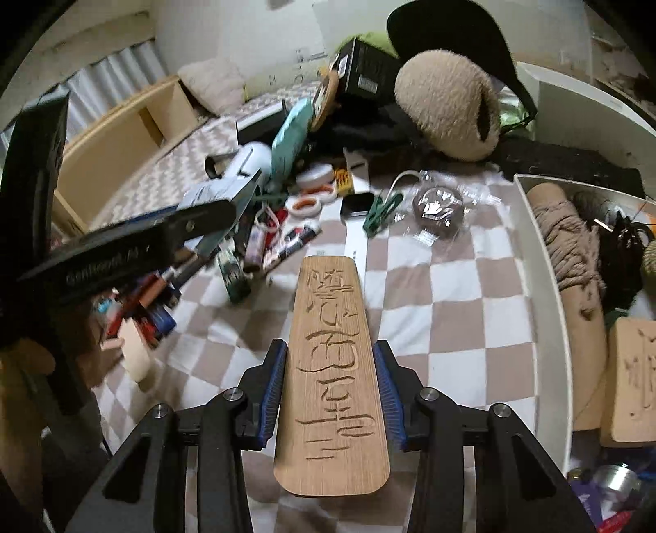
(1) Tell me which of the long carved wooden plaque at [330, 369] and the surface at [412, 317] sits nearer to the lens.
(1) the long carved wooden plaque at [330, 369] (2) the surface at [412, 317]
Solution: (1) the long carved wooden plaque at [330, 369]
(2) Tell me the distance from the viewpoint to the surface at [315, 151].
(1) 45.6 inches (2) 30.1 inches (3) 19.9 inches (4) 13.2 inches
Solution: (4) 13.2 inches
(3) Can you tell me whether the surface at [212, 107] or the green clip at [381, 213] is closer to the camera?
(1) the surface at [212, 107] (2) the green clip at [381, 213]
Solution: (2) the green clip at [381, 213]
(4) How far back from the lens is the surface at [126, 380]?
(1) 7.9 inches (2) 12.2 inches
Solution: (1) 7.9 inches
